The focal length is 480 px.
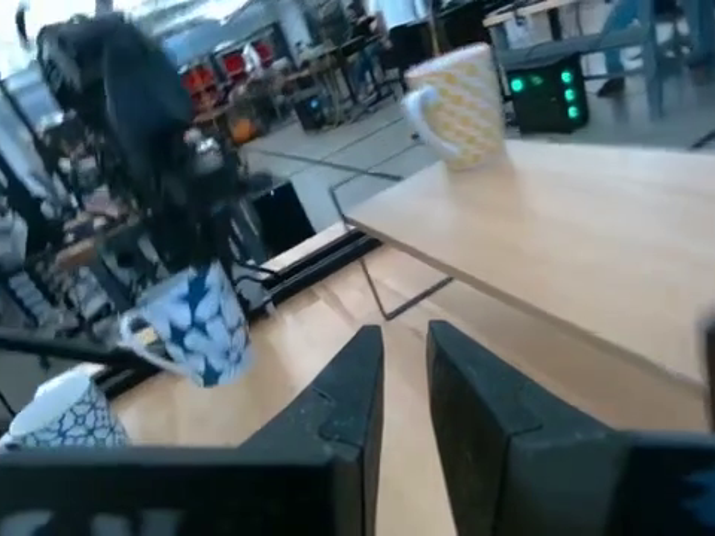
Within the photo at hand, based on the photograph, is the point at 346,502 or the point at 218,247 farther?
the point at 218,247

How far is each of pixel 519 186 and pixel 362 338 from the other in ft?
1.190

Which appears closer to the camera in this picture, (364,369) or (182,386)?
(364,369)

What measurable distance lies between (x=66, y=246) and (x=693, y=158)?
2.068 m

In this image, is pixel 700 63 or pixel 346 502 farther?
pixel 700 63

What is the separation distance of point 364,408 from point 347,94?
5.547 m

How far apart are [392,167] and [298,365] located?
11.303ft

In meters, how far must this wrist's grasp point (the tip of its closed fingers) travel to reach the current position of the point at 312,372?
0.460

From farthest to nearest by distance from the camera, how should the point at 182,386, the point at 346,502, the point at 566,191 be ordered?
the point at 182,386 → the point at 566,191 → the point at 346,502

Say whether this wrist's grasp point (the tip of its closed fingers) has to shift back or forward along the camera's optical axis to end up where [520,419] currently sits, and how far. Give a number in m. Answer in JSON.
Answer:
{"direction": "back", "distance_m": 0.047}

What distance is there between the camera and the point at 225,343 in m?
0.504

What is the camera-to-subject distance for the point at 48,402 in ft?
1.620

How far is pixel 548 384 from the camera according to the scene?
0.409 metres

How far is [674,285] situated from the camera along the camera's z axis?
236mm

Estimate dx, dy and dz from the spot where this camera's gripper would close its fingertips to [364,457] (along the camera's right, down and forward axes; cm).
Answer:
(-0.9, 0.3, -5.5)

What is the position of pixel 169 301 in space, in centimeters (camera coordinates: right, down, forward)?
(-18.3, 3.3, 46.5)

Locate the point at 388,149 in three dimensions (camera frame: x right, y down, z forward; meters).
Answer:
(0.269, -1.049, 4.260)

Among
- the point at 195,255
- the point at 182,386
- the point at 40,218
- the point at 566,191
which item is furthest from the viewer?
the point at 40,218

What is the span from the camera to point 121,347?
0.670 meters

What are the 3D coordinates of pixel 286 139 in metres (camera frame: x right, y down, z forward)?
(-0.809, -1.469, 5.473)

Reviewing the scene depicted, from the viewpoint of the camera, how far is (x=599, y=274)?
0.268 meters

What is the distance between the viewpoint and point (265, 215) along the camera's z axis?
97.59 inches

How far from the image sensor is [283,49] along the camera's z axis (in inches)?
197.01

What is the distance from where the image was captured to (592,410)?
371 millimetres

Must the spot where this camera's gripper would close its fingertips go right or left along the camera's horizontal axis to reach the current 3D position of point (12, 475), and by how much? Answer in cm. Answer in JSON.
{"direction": "left", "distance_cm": 3.4}

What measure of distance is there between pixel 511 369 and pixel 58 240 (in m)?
2.214

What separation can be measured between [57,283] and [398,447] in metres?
1.923
